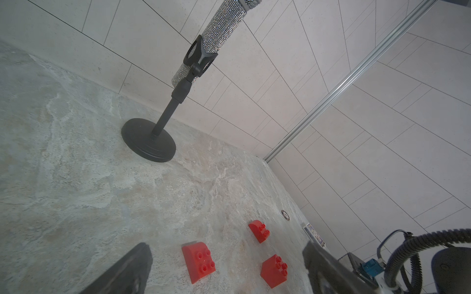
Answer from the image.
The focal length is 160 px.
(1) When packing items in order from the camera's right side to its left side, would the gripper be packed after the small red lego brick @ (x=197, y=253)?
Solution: no
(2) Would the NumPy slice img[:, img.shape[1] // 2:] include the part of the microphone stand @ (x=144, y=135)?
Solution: no
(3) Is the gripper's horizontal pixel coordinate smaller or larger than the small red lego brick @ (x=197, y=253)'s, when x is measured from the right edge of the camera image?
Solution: smaller
